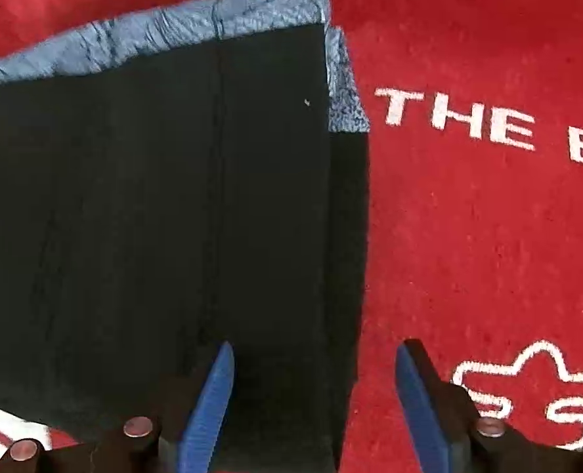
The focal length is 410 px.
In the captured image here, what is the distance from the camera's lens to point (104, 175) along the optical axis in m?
0.153

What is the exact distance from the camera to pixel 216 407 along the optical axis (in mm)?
96

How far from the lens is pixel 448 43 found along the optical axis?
203 millimetres

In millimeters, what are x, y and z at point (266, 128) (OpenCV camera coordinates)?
(-9, -40, 146)

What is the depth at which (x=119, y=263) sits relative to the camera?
0.143m

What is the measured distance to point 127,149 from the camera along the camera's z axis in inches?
6.02

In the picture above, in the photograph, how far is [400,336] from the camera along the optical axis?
16.6 cm

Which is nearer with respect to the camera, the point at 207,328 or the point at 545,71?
the point at 207,328

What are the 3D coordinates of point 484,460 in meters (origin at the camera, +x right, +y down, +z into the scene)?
(0.037, 0.044, 0.064)

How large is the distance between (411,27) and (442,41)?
0.020 metres

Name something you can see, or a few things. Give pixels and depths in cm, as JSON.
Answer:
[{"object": "red cloth", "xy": [520, 260], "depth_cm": 16.7}]

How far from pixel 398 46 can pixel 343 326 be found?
16.2 cm

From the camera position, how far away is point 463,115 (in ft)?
0.640

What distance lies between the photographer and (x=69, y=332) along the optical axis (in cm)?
14.0

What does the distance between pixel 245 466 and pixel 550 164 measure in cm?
20.1

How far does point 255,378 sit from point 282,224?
0.053 metres
